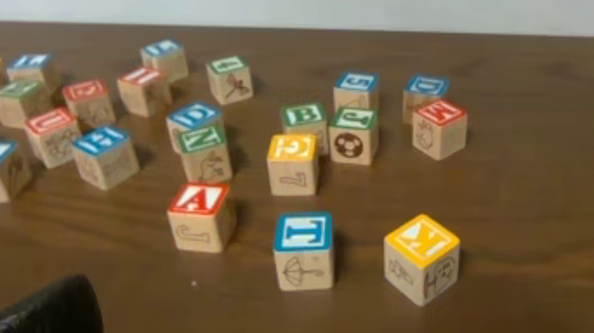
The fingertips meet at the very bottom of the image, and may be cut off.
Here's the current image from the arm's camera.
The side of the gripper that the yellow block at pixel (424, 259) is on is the right.
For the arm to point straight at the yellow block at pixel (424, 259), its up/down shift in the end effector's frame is 11.5cm down.
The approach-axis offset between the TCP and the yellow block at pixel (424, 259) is 16.3cm.
